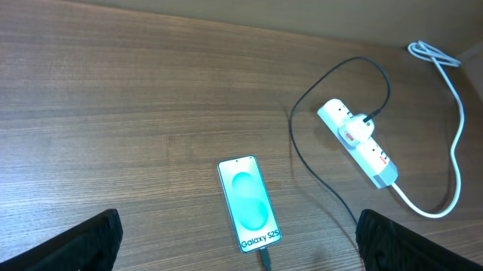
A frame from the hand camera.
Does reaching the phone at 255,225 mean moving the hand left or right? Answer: right
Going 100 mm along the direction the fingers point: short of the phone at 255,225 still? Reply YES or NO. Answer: YES
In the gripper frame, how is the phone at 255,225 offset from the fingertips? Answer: right by 21 mm, down by 223 mm, forward by 212 mm
